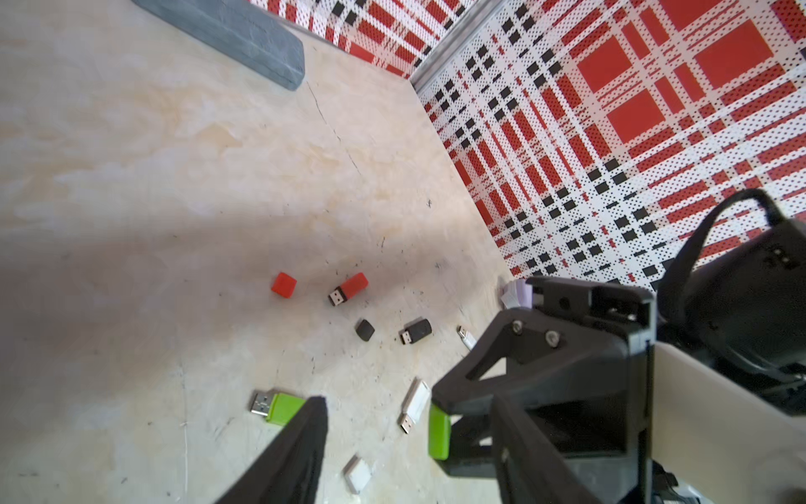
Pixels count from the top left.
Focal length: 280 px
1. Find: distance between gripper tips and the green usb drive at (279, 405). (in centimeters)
My estimate: 16.1 cm.
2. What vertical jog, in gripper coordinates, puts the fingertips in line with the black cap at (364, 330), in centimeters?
For the arm to point straight at the black cap at (364, 330), its up/down shift in the gripper's own frame is 11.6 cm down.
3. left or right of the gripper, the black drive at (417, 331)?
The answer is right.
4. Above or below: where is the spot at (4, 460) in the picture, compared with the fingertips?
In the picture, the spot at (4, 460) is below the fingertips.
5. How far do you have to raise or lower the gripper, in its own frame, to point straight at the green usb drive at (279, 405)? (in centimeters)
Move 10.5 cm down.
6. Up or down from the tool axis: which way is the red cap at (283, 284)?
To aim directly at the red cap at (283, 284), the end effector must shift, in its own frame, down.
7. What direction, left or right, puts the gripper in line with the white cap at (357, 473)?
Pretty sure it's left.
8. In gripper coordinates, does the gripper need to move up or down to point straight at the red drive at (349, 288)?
In the gripper's frame, the vertical direction toward the red drive at (349, 288) is down.
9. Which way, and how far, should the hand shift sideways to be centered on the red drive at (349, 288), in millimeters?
Approximately 62 mm left.
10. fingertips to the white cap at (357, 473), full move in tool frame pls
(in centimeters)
Move the gripper 4.1 cm left, 16.9 cm down and 6.6 cm forward.
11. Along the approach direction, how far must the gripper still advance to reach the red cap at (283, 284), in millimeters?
The red cap at (283, 284): 150 mm.
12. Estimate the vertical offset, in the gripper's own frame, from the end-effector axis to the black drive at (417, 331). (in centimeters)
You'd move 15.3 cm down.
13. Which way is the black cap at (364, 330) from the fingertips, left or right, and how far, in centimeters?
Around 4.4 cm left.
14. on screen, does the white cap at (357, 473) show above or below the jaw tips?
In the picture, the white cap at (357, 473) is below the jaw tips.
